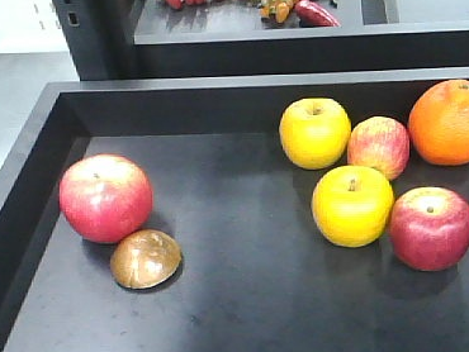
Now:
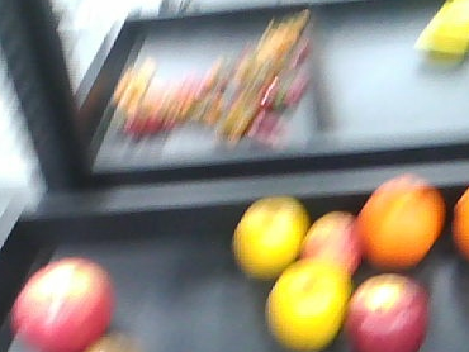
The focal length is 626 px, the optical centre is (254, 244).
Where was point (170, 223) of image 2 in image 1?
[213, 106]
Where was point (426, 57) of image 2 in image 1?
out of view
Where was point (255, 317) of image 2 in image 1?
[297, 211]
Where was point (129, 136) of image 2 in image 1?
[171, 3]
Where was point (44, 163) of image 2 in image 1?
[83, 35]
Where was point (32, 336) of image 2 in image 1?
[75, 221]
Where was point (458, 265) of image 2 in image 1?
out of view
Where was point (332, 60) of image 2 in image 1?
out of view
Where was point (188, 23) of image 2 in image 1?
out of view
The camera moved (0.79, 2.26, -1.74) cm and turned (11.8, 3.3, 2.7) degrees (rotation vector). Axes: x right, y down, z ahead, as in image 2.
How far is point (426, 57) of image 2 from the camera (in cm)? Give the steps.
Same point in image 1: out of view, so can't triangulate
Estimated depth ≈ 123.6 cm
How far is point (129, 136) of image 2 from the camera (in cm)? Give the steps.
Same point in image 1: (171, 3)
Lens distortion: small
Without the rotation = (171, 3) rotated by (-11.8, -3.3, -2.7) degrees = (132, 145)
Parallax in y = 145 - 136 = 9 px, too small to triangulate
Estimated depth ≈ 107.8 cm
